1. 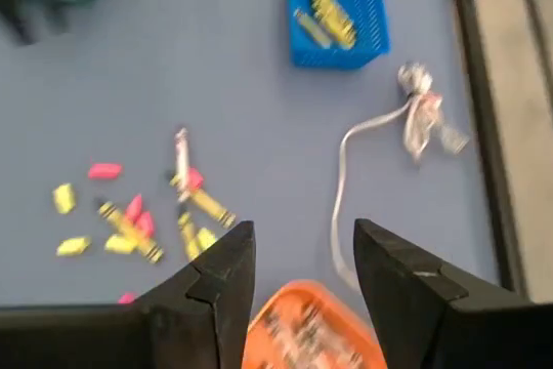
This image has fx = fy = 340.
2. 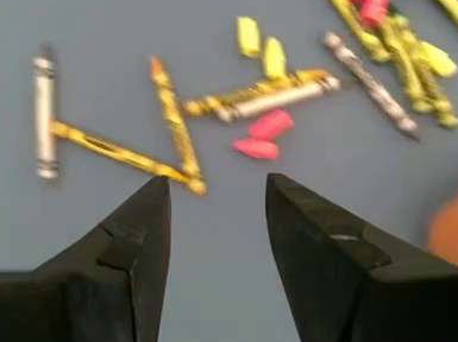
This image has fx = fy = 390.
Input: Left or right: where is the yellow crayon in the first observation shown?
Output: left
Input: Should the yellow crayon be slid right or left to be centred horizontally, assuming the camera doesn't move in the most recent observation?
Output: right
